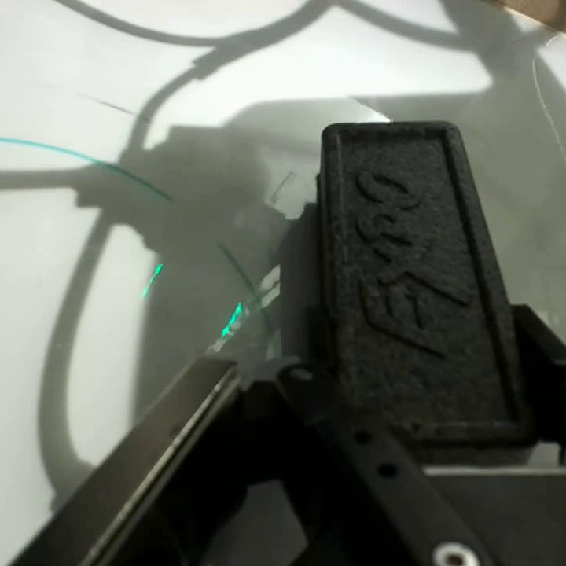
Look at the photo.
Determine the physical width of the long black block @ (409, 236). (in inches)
2.0 in
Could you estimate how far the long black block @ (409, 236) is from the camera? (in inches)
Depth: 6.7 in.
